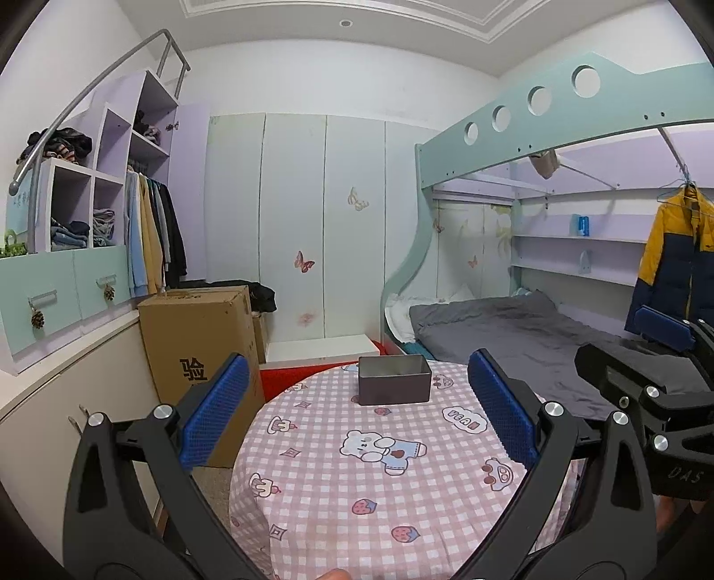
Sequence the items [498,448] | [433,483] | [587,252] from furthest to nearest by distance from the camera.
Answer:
[587,252]
[498,448]
[433,483]

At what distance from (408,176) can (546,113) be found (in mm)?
1132

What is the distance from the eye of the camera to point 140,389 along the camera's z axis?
2.473ft

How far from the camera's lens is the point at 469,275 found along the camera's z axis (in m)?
1.946

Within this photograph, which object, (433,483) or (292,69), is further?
(292,69)

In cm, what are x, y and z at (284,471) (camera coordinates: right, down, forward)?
(-10.8, 28.3, 31.1)

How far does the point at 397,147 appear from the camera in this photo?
67.70 inches

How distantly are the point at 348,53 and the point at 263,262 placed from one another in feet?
5.400

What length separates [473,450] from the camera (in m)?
0.340

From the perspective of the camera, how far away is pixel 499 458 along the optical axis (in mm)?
310

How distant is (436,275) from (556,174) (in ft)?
3.947

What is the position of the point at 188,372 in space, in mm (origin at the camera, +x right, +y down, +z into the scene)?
(-673, 385, 891)

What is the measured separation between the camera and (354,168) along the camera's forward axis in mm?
1667

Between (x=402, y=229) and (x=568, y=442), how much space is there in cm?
179.2

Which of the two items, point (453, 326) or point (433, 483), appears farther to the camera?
point (453, 326)

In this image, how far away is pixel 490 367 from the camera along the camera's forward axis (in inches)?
3.58

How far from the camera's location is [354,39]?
1.525m
